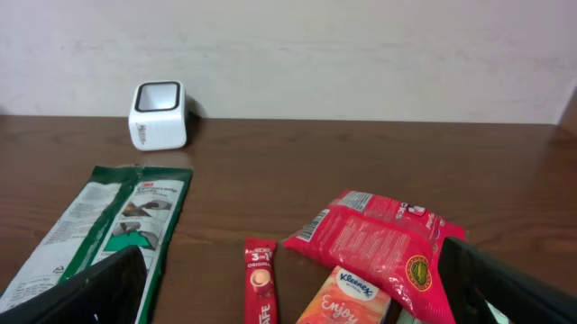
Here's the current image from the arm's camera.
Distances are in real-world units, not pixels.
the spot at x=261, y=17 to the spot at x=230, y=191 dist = 316 millimetres
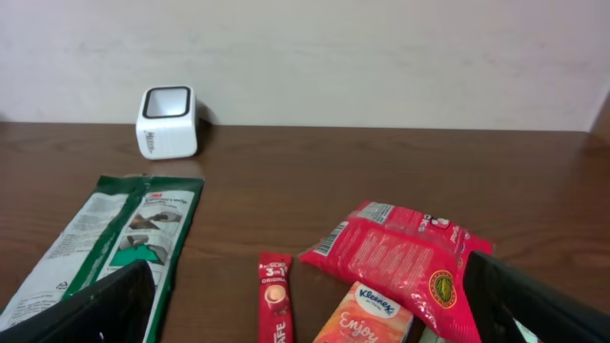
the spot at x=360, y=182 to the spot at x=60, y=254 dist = 358 millimetres
